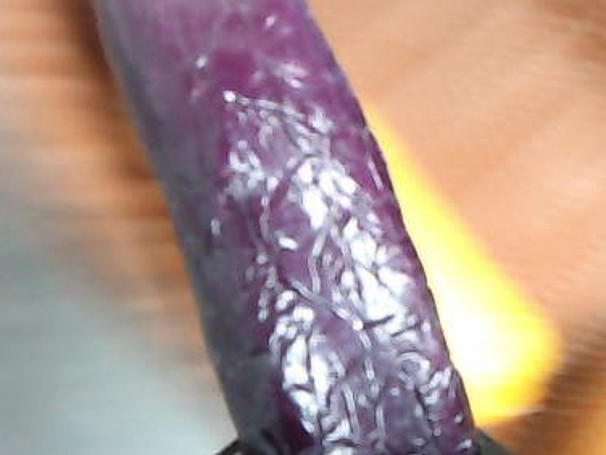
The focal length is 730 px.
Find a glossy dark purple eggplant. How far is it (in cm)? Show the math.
Pixel: (321, 325)
Endpoints: (202, 320), (417, 251)
Size in pixels = sqrt((417 - 202)^2 + (320 - 251)^2) = 226 px
Real size ≈ 3.4 cm
Depth = focal length * real size / size in pixels = 730 * 3.4 / 226 = 11.0 cm
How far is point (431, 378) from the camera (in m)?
0.11
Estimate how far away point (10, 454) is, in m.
0.32
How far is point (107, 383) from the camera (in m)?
0.34
